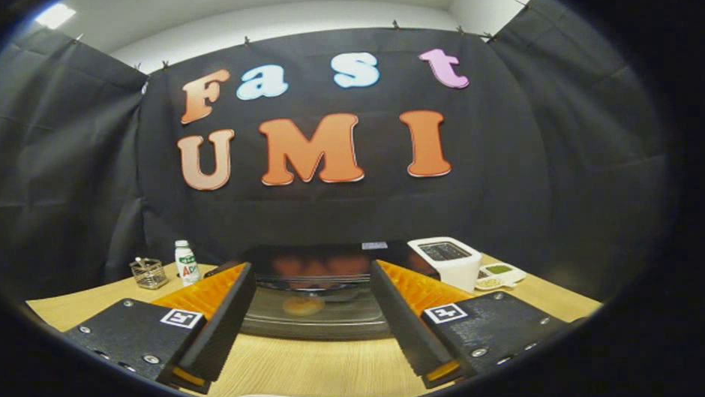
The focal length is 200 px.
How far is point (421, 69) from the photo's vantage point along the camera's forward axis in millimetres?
832

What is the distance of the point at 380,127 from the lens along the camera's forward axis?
822 mm

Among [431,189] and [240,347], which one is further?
[431,189]

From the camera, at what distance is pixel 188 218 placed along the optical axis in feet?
2.169

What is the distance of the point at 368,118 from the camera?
0.814 metres

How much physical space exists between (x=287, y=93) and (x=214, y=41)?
0.779 m

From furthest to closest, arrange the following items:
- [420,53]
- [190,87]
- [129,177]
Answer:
[420,53], [190,87], [129,177]

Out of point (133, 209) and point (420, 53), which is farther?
point (420, 53)

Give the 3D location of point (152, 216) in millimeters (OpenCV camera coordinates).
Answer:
(-887, 96, 526)

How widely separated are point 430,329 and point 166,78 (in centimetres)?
128.7

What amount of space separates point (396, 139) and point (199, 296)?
87.5 centimetres

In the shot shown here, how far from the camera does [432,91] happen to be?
0.836 m

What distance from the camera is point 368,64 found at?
0.807 metres

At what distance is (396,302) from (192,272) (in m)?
0.591

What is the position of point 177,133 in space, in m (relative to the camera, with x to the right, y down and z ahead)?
(-0.814, -0.327, 0.610)

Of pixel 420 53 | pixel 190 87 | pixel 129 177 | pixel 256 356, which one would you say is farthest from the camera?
pixel 420 53

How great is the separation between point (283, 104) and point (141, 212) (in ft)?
2.789

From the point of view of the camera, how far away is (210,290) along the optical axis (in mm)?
83

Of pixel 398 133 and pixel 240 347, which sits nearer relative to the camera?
pixel 240 347

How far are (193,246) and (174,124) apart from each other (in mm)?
626

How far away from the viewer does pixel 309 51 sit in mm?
757

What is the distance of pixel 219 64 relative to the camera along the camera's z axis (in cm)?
65.9

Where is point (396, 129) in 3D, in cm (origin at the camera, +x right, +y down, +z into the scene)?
(21.5, -30.3, 83.3)
